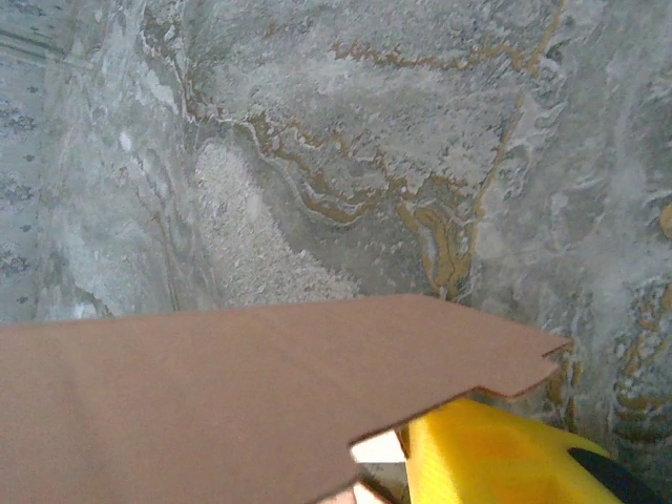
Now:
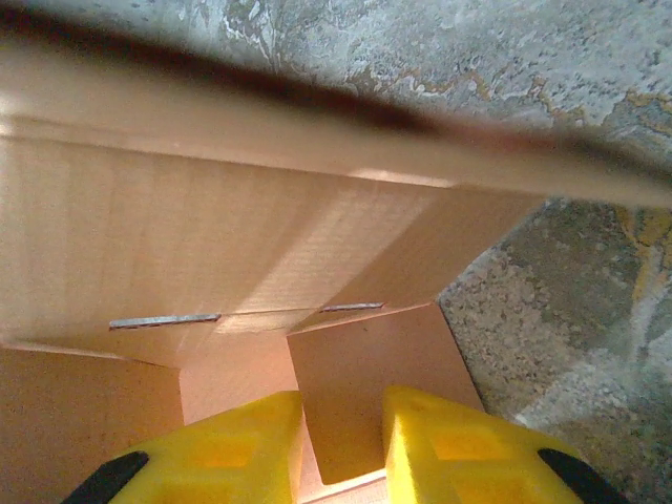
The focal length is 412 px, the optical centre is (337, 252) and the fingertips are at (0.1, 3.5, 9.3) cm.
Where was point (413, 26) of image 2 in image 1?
[298, 85]
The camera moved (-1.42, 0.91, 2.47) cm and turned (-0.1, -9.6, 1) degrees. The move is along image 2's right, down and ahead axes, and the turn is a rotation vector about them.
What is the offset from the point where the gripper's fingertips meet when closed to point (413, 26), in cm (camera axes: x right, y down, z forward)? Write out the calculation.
In image 1: (298, 85)
Lens distortion: small
Without the rotation = (298, 85) rotated by (0.1, 9.6, -1) degrees = (364, 85)
Parallax in y = 85 − 26 = 59 px
Pixels from centre = 85 − 252 = -167 px
Depth = (focal length × move down − pixels from centre × move ahead) / parallax = (412 × 0.91 − (-167) × 2.47) / 59 = (374.92 − (-412.49)) / 59 = 787.41 / 59 = 13.3 cm
Right of the camera = (x − centre x) × depth / focal length = (413 − 337) × 13.3 / 412 = 2.5 cm
Down from the camera = (y − centre y) × depth / focal length = (26 − 252) × 13.3 / 412 = -7.3 cm
Offset = (right, down, depth) − fingertips = (2.5, -7.3, 13.3) − (0.1, 3.5, 9.3) = (2.4, -10.8, 4.0) cm
Between the fingers? no
